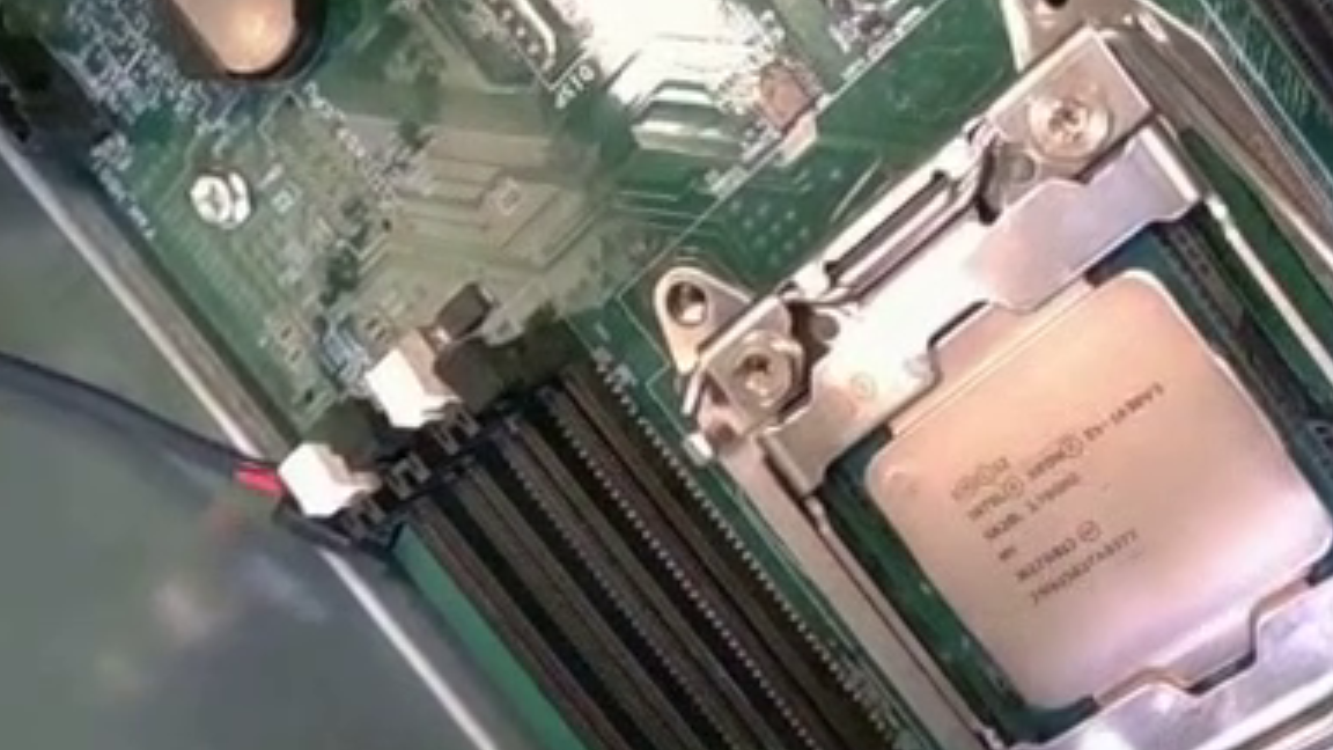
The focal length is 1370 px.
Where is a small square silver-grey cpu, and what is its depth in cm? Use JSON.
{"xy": [1109, 487], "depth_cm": 15.5}
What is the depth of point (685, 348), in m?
0.17
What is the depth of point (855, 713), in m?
0.18
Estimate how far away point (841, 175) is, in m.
0.16
